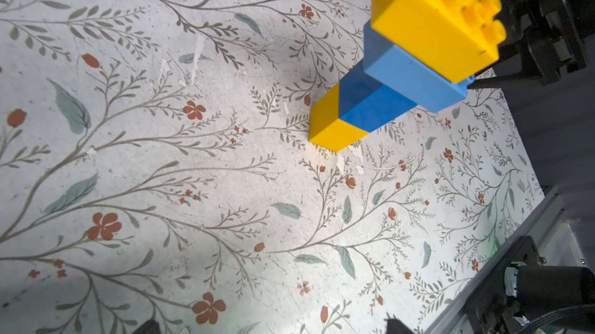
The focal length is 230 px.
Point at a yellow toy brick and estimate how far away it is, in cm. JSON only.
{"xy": [442, 26], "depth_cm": 10.0}
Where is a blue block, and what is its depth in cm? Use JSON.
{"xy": [389, 64], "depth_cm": 12.2}
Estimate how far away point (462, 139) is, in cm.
32.3
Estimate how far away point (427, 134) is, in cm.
28.7
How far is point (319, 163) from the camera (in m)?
0.203
